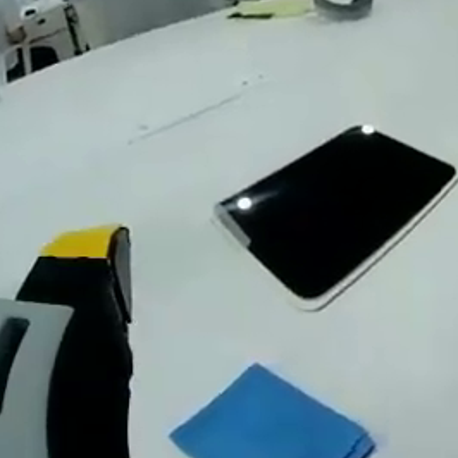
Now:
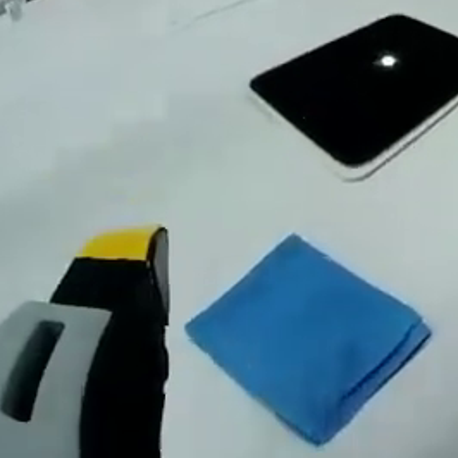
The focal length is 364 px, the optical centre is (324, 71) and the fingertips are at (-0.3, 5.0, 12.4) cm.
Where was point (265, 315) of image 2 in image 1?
[233, 429]
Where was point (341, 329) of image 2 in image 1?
[296, 443]
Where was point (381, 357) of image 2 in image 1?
out of view
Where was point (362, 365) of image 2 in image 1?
out of view
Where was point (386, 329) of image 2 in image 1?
[335, 443]
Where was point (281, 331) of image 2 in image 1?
[246, 442]
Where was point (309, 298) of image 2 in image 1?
[268, 416]
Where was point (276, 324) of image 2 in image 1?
[242, 437]
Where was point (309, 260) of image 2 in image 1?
[269, 385]
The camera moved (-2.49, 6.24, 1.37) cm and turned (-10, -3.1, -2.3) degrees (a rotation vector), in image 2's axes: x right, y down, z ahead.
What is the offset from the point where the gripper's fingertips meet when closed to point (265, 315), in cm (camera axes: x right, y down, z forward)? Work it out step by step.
Same point in image 1: (233, 429)
Lens distortion: too large to triangulate
Estimated depth ~ 16.3 cm
Right of the camera ~ -3.2 cm
Down from the camera ~ 13.1 cm
From the fingertips = (right, down, depth) - fingertips = (-3.2, 13.1, 16.3) - (-0.3, 5.0, 12.4) = (-2.9, 8.1, 3.9) cm
Between the fingers? no
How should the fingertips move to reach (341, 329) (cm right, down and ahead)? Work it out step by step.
Same point in image 1: (296, 443)
Lens distortion: too large to triangulate
Estimated depth ~ 15.5 cm
Right of the camera ~ 0.9 cm
Down from the camera ~ 13.4 cm
From the fingertips = (right, down, depth) - fingertips = (0.9, 13.4, 15.5) - (-0.3, 5.0, 12.4) = (1.2, 8.4, 3.1) cm
Between the fingers? no
